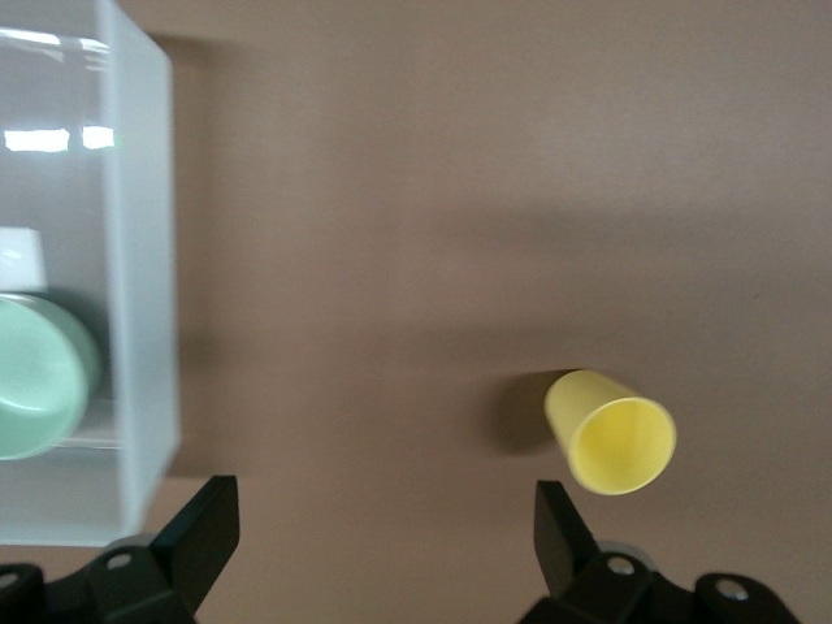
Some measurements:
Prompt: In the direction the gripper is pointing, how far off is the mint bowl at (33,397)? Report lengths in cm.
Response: 21.9cm

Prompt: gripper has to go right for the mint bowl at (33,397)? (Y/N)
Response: N

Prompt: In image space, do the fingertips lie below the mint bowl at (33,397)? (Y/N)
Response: Y

